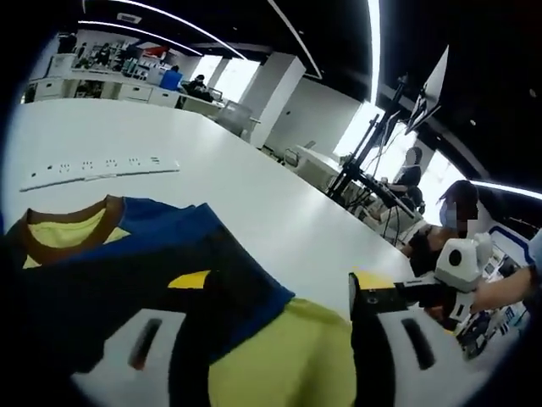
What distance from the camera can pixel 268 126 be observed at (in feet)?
13.561

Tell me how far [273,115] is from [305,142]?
1.128m

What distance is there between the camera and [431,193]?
335.5cm

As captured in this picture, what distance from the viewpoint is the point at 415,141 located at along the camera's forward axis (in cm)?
342.4

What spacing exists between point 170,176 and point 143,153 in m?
0.085

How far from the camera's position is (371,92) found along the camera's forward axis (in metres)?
3.083

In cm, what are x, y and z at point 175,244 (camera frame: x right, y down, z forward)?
(-9.6, 4.2, 14.2)

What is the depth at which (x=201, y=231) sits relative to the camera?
6.62 inches

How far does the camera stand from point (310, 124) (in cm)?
442.4

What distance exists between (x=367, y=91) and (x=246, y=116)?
324.8cm

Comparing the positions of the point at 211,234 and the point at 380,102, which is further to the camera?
the point at 380,102

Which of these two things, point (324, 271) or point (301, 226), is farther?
point (301, 226)

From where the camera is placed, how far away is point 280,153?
4.714 metres

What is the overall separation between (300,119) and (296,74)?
126.9 cm

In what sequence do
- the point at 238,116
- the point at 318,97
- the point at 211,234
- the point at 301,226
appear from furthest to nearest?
the point at 318,97, the point at 238,116, the point at 301,226, the point at 211,234

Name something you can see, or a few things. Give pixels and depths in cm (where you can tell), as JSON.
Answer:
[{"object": "long white strip", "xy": [102, 170]}, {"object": "garment", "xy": [169, 246], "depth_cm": 13.7}, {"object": "white table", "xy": [279, 195], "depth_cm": 39.3}, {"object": "black stand", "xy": [359, 152]}]

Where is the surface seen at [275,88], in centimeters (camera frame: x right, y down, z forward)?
(-8.3, -246.3, 346.1)

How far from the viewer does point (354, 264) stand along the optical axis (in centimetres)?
28.8
